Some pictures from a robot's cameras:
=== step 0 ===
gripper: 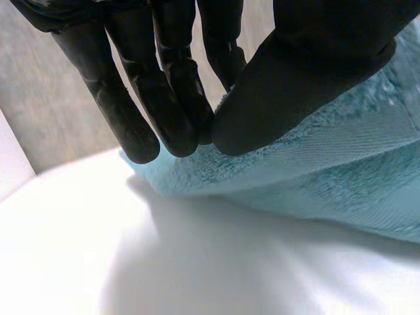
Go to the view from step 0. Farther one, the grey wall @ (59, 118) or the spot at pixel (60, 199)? The grey wall @ (59, 118) is deeper.
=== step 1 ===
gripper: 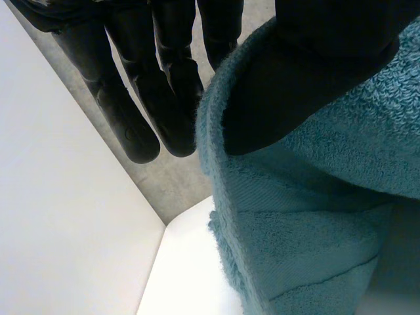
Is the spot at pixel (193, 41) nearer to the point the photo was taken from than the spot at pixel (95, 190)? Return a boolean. False
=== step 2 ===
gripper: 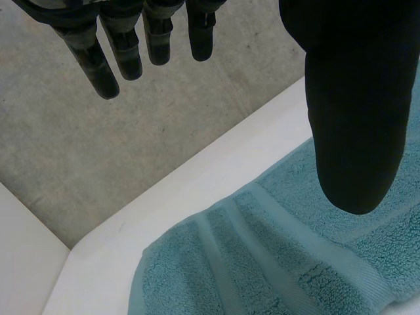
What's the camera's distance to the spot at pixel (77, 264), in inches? It's 20.0 in away.
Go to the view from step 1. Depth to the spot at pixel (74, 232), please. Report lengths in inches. Approximately 15.4 in.
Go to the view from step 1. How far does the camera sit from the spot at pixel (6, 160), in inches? I'd estimate 13.6 in.
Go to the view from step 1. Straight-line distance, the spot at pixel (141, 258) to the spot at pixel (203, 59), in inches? About 18.7 in apart.
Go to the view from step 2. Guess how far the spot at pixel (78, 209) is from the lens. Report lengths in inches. I'd say 24.6 in.
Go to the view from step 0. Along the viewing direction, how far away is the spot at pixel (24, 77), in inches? About 21.1 in.
